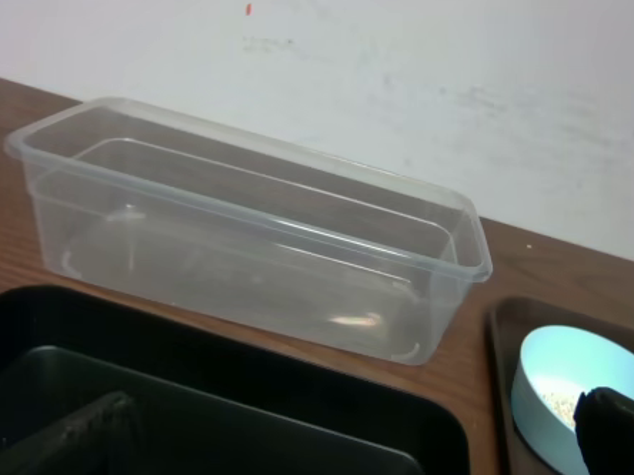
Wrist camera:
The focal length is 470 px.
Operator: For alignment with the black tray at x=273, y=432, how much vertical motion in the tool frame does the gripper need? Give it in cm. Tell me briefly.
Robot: Looks like 14.6 cm down.
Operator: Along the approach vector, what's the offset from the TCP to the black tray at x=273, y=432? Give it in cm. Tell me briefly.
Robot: Around 12.8 cm forward.
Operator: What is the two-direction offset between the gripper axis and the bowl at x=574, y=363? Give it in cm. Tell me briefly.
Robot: Move 17.1 cm right and 17.1 cm down.
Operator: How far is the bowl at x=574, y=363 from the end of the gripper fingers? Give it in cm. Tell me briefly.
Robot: About 32.8 cm from the bowl at x=574, y=363.
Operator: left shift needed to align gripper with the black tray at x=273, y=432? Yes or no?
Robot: yes
